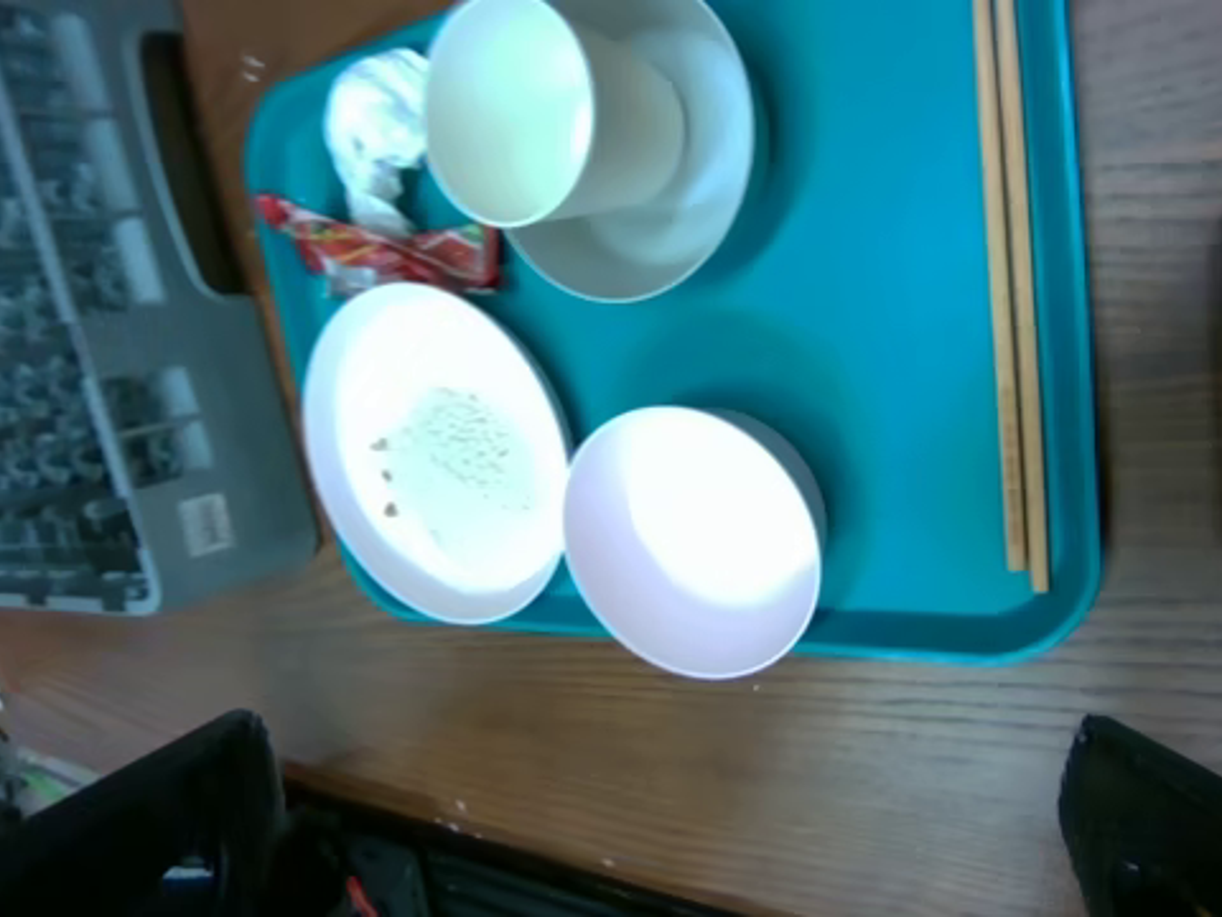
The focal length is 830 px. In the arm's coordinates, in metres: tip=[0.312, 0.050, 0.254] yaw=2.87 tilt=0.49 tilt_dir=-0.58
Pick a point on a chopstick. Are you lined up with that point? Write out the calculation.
Chopstick: at (1014, 238)
Going straight down, the gripper lands at: (977, 379)
Gap right in the picture ≈ 0.008 m
Gap up in the picture ≈ 0.053 m
Picture right, in the arm's axes = (cos(yaw), sin(yaw)) = (cos(2.87), sin(2.87)) = (-0.963, 0.268)
Picture up, in the arm's axes = (-sin(yaw), cos(yaw)) = (-0.268, -0.963)
Move = gap right × picture right + gap up × picture up = 0.008 × (-0.963, 0.268) + 0.053 × (-0.268, -0.963) = (-0.022, -0.049) m
Goal = tip + move = (0.312, 0.050) + (-0.022, -0.049) = (0.290, 0.001) m
Distance to move = √((-0.022)² + (-0.049)²) = 0.054 m
Lined up (within 0.02 m)? 0.054 ≥ 0.02, so no
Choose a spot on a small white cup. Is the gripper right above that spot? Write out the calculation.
Small white cup: at (551, 113)
Going straight down, the gripper lands at: (977, 379)
Gap right in the picture ≈ -0.132 m
Gap up in the picture ≈ 0.093 m
Picture right, in the arm's axes = (cos(yaw), sin(yaw)) = (cos(2.87), sin(2.87)) = (-0.963, 0.268)
Picture up, in the arm's axes = (-sin(yaw), cos(yaw)) = (-0.268, -0.963)
Move = gap right × picture right + gap up × picture up = -0.132 × (-0.963, 0.268) + 0.093 × (-0.268, -0.963) = (0.102, -0.125) m
Goal = tip + move = (0.312, 0.050) + (0.102, -0.125) = (0.414, -0.075) m
Distance to move = √(0.102² + (-0.125)²) = 0.161 m
Lined up (within 0.02 m)? 0.161 ≥ 0.02, so no
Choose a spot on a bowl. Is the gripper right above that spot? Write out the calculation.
Bowl: at (691, 495)
Going straight down, the gripper lands at: (977, 379)
Gap right in the picture ≈ -0.116 m
Gap up in the picture ≈ -0.062 m
Picture right, in the arm's axes = (cos(yaw), sin(yaw)) = (cos(2.87), sin(2.87)) = (-0.963, 0.268)
Picture up, in the arm's axes = (-sin(yaw), cos(yaw)) = (-0.268, -0.963)
Move = gap right × picture right + gap up × picture up = -0.116 × (-0.963, 0.268) + (-0.062) × (-0.268, -0.963) = (0.128, 0.029) m
Goal = tip + move = (0.312, 0.050) + (0.128, 0.029) = (0.440, 0.079) m
Distance to move = √(0.128² + 0.029²) = 0.131 m
Lined up (within 0.02 m)? 0.131 ≥ 0.02, so no
